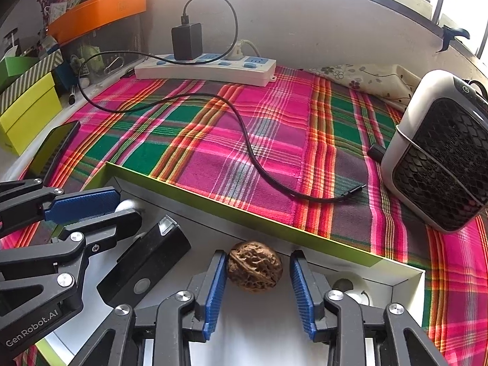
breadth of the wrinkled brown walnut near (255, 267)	0.029 m
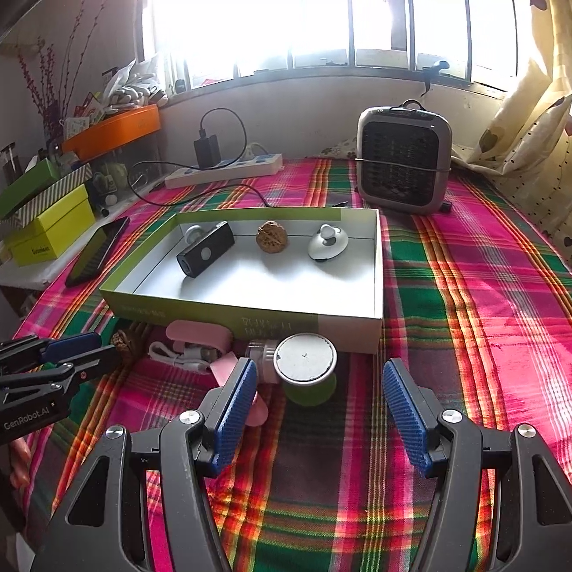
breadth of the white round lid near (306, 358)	0.034 m
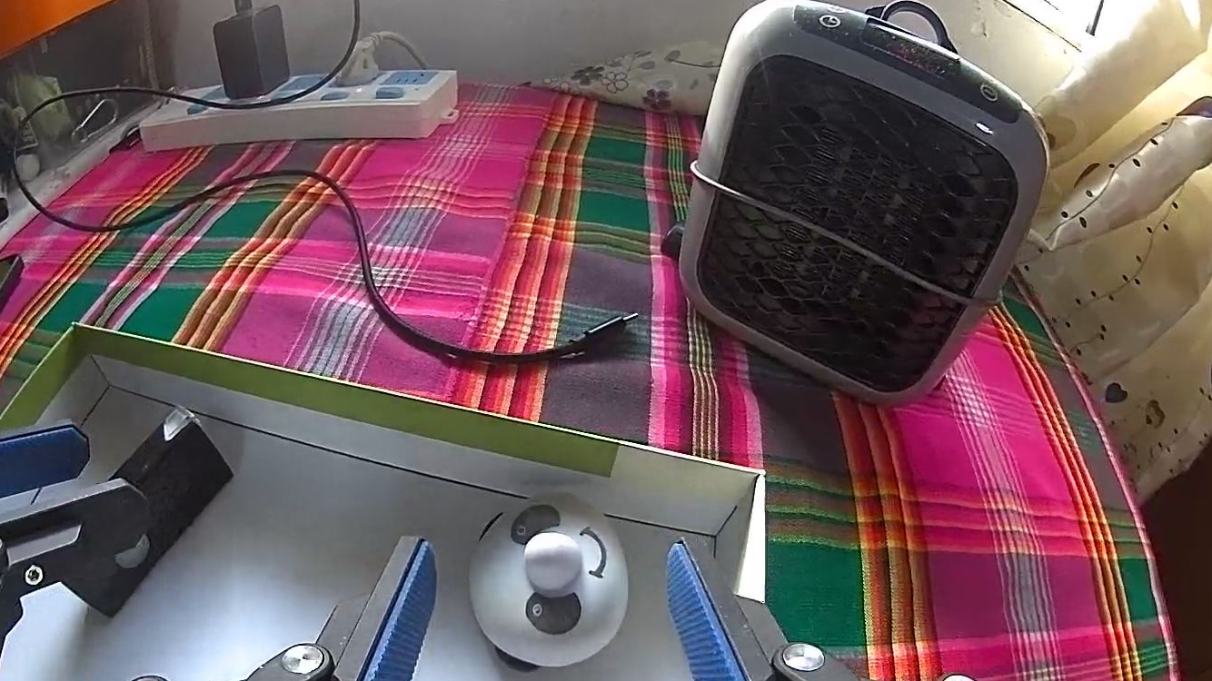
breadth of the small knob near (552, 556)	0.013 m
